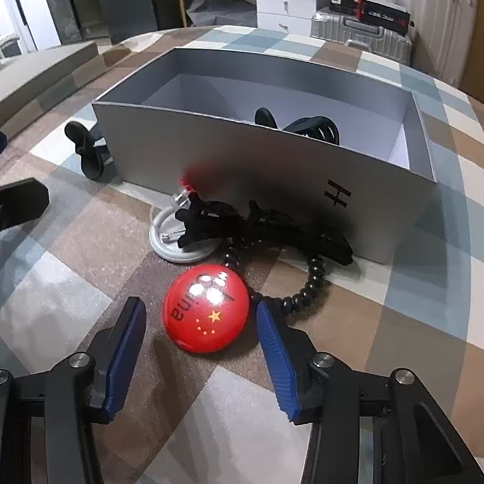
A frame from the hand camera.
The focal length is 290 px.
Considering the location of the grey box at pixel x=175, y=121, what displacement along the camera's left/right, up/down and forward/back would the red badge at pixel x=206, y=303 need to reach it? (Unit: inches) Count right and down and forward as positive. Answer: -0.6, -3.3, +0.4
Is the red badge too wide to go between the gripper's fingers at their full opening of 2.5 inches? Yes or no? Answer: no
